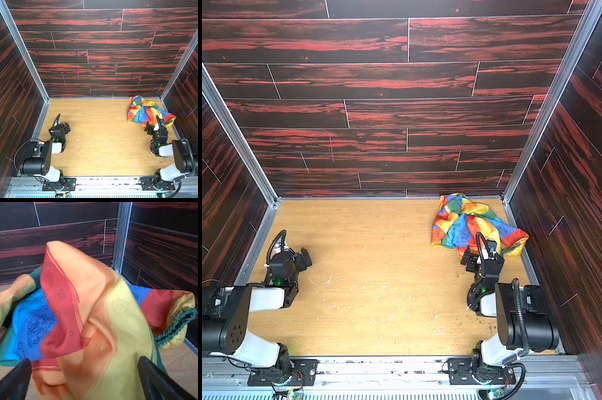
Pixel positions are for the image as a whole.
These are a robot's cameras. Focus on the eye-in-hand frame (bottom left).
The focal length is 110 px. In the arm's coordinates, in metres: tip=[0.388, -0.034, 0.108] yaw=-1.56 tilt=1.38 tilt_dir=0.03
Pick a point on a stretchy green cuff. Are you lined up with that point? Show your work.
Stretchy green cuff: at (175, 327)
Spot straight below the gripper: (86, 398)
Error right in the image ≈ 0.135 m
Error up in the image ≈ 0.061 m
Image right, in the arm's axes = (cos(yaw), sin(yaw)) = (cos(-1.56), sin(-1.56)) = (0.011, -1.000)
Image up, in the arm's axes = (-sin(yaw), cos(yaw)) = (1.000, 0.011)
Move = error right × image right + error up × image up = 0.135 × (0.011, -1.000) + 0.061 × (1.000, 0.011) = (0.062, -0.134) m
Goal = tip + move = (0.388, -0.034) + (0.062, -0.134) = (0.450, -0.168) m
Length of the move = √(0.062² + (-0.134)²) = 0.148 m
Lined up (within 0.02 m)? 0.148 ≥ 0.02, so no
